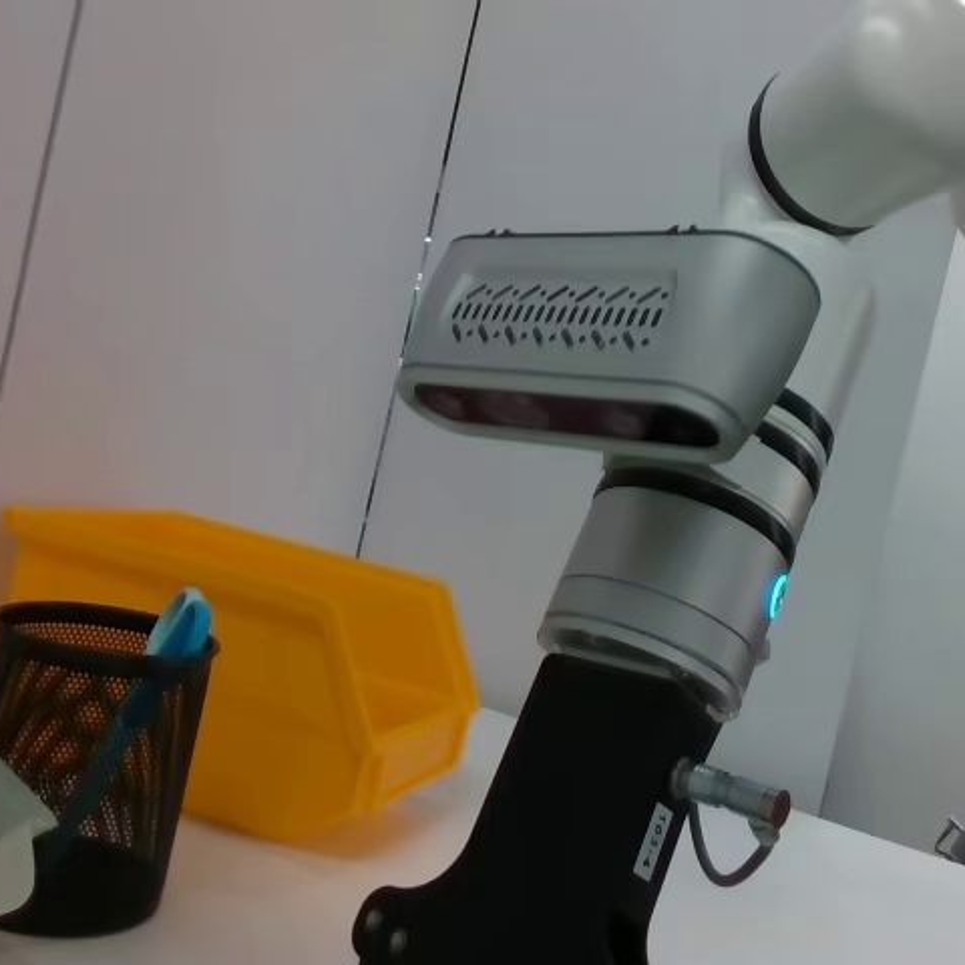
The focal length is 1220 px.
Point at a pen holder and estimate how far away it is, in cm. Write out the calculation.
Location: (69, 672)
Edge pixels: (4, 760), (183, 788)
Apparent span = √((183 − 4)² + (788 − 760)²) = 181 px
Actual span ≈ 6.5 cm
Distance from the camera = focal length × actual span / apparent span = 1220 × 6.5 / 181 = 43.8 cm
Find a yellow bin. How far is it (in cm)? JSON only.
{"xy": [340, 704], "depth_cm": 55.1}
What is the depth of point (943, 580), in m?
2.407
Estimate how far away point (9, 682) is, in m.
0.437
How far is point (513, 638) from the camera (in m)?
0.969
